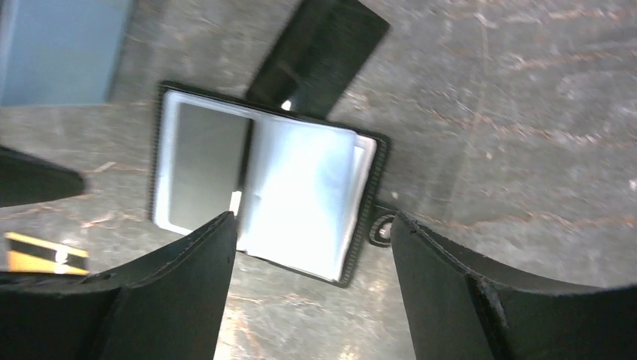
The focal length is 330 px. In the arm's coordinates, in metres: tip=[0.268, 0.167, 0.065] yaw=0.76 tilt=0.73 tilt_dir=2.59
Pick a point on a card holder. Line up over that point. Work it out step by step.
Card holder: at (293, 163)
Spot straight below the gripper: (335, 189)
Offset right in the image ≈ -0.027 m
Offset up in the image ≈ 0.016 m
Image right, in the arm's axes = (cos(yaw), sin(yaw)) = (cos(0.76), sin(0.76)) = (0.725, 0.689)
Image up, in the arm's axes = (-sin(yaw), cos(yaw)) = (-0.689, 0.725)
Move = offset right × image right + offset up × image up = -0.027 × (0.725, 0.689) + 0.016 × (-0.689, 0.725) = (-0.031, -0.007) m
Target = tip + move = (0.268, 0.167) + (-0.031, -0.007) = (0.237, 0.160) m
Distance to move = √((-0.031)² + (-0.007)²) = 0.032 m
Already lined up (within 0.02 m)? 0.032 ≥ 0.02, so no
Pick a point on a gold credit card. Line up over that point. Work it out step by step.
Gold credit card: at (38, 255)
Spot straight below the gripper: (335, 189)
Offset right in the image ≈ -0.264 m
Offset up in the image ≈ -0.073 m
Image right, in the arm's axes = (cos(yaw), sin(yaw)) = (cos(0.76), sin(0.76)) = (0.725, 0.689)
Image up, in the arm's axes = (-sin(yaw), cos(yaw)) = (-0.689, 0.725)
Move = offset right × image right + offset up × image up = -0.264 × (0.725, 0.689) + (-0.073) × (-0.689, 0.725) = (-0.141, -0.235) m
Target = tip + move = (0.268, 0.167) + (-0.141, -0.235) = (0.127, -0.068) m
Distance to move = √((-0.141)² + (-0.235)²) = 0.274 m
Already lined up (within 0.02 m)? 0.274 ≥ 0.02, so no
